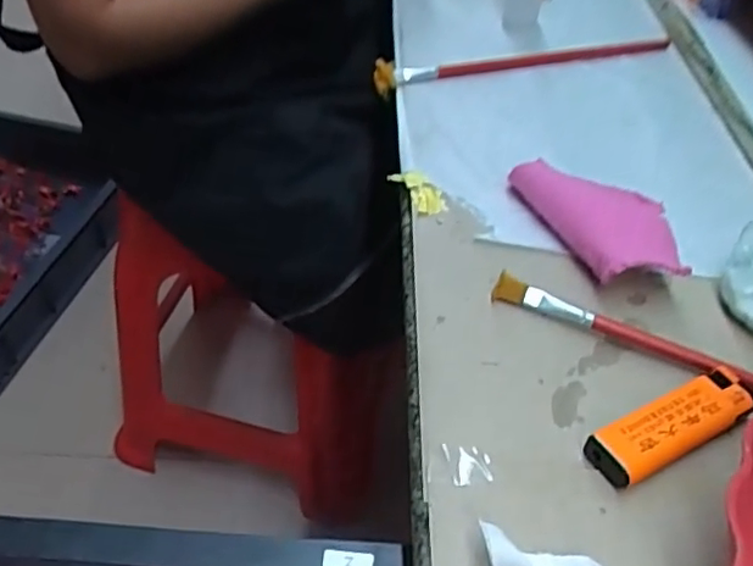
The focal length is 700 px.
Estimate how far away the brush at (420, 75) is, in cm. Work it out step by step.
Edge pixels: (373, 68), (666, 48)
Actual size across the line of sight ≈ 22.0 cm
Size in the image = √((666 − 373)² + (68 − 48)²) = 294 px
Depth = focal length × actual size / size in the image = 700 × 22.0 / 294 = 52.4 cm
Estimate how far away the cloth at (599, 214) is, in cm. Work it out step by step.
Edge pixels: (509, 174), (690, 272)
Actual size across the line of sight ≈ 11.0 cm
Size in the image = √((690 − 509)² + (272 − 174)²) = 206 px
Depth = focal length × actual size / size in the image = 700 × 11.0 / 206 = 37.4 cm
